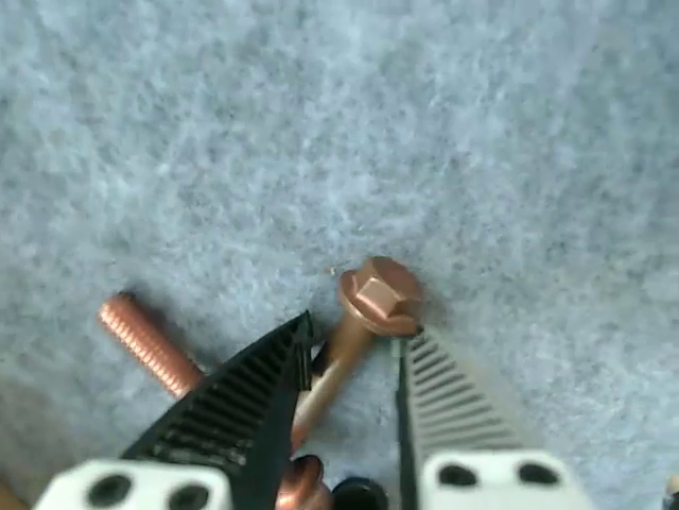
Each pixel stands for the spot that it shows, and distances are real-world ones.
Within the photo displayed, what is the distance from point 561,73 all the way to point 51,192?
0.110m

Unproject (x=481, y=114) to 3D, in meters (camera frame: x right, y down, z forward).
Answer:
(0.030, -0.029, 0.101)

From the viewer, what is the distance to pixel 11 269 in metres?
0.109

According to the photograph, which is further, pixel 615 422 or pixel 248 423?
pixel 615 422

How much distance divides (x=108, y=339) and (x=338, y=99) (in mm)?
80

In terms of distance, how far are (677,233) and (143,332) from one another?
0.424 feet

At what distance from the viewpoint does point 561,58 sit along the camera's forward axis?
9.7 centimetres

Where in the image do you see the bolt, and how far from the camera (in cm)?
(362, 323), 10.7 cm

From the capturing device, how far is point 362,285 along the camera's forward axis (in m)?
0.107

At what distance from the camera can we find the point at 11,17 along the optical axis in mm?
88

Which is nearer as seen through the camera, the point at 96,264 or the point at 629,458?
the point at 96,264

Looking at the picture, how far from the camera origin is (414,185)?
0.106 metres

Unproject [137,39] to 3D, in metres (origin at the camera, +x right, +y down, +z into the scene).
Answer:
(-0.039, -0.041, 0.091)

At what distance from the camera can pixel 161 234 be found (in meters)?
0.108

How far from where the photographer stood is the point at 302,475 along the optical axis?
12.3cm

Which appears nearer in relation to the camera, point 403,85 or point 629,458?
point 403,85

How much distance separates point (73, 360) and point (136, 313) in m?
0.024

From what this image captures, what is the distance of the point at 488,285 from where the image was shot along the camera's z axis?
4.67 inches
